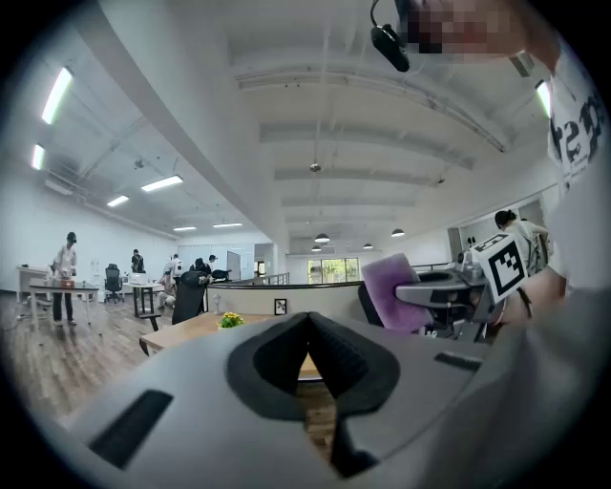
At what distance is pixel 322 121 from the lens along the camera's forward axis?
7.083ft

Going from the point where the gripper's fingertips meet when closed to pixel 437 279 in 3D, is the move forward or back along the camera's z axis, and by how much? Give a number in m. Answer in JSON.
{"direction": "forward", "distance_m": 0.073}

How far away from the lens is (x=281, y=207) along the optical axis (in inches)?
198.79

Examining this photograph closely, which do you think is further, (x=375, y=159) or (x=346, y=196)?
(x=346, y=196)

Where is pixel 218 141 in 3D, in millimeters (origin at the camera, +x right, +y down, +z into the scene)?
(-933, -1076, 1193)

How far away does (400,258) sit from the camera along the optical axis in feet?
0.656

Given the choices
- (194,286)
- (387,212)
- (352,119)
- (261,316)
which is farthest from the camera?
(387,212)

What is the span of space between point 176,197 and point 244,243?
3104 mm

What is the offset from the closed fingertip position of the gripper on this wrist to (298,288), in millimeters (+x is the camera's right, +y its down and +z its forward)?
(-82, 377, 1201)

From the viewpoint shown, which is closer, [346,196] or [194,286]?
[194,286]

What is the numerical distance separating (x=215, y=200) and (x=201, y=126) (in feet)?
13.052

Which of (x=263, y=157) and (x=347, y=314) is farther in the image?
(x=263, y=157)

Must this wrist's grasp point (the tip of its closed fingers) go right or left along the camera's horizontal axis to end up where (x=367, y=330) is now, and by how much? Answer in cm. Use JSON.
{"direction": "right", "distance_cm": 2.8}

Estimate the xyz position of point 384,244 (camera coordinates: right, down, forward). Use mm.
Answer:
(3725, 85, 6374)

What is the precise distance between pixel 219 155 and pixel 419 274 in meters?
1.833

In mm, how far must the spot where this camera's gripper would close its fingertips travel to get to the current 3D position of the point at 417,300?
149

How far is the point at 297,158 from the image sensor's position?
3.072m

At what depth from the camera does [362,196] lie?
15.403 ft

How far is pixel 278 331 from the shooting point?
0.076m

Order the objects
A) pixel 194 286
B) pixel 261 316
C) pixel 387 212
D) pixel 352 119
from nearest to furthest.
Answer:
pixel 261 316 → pixel 194 286 → pixel 352 119 → pixel 387 212

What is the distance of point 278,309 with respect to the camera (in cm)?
124.4

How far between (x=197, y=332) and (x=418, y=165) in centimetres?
518.9

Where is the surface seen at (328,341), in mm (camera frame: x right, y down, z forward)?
(14, 62, 79)

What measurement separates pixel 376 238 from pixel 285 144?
226.92 inches

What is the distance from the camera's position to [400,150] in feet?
8.674

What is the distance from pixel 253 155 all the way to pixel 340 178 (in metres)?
2.453

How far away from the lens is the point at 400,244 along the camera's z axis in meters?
6.012
